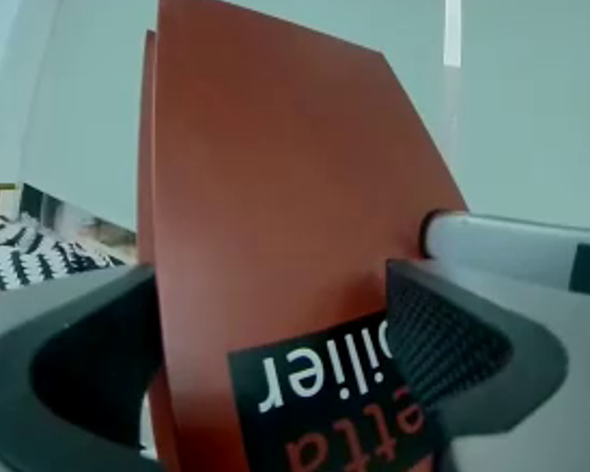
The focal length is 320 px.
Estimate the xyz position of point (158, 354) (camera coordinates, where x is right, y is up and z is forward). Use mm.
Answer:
(-37, -35, 91)

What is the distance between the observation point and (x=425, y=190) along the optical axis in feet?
0.45

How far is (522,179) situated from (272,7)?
894 mm

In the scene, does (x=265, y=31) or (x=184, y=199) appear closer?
(x=184, y=199)

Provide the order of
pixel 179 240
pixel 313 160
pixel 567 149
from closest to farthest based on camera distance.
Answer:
1. pixel 179 240
2. pixel 313 160
3. pixel 567 149

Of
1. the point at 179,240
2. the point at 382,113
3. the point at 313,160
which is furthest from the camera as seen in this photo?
the point at 382,113

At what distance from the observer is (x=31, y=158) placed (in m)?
1.22

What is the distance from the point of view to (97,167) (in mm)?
1105

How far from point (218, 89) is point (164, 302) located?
0.07m

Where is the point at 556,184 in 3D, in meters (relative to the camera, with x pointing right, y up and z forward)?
(0.693, 0.082, 0.744)

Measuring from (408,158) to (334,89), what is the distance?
0.146 feet

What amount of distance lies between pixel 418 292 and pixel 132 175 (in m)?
1.17

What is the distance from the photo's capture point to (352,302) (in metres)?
0.11

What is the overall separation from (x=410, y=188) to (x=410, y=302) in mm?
59

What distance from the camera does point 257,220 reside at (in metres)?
0.10

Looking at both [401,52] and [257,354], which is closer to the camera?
[257,354]

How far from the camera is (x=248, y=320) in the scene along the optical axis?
0.311ft

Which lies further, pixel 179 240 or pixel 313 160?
pixel 313 160

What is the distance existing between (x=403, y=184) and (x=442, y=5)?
92.0 centimetres

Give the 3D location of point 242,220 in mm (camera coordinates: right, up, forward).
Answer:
(-16, 4, 102)

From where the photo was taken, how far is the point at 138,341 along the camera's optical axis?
0.272ft

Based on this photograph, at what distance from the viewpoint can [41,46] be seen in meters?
1.09

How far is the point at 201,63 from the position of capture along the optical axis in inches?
4.00
